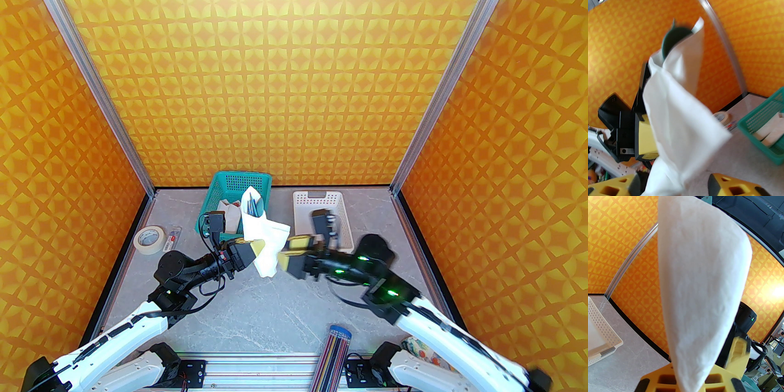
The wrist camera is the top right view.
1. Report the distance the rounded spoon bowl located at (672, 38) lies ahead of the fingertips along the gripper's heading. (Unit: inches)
2
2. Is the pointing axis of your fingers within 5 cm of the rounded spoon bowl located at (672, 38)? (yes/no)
No
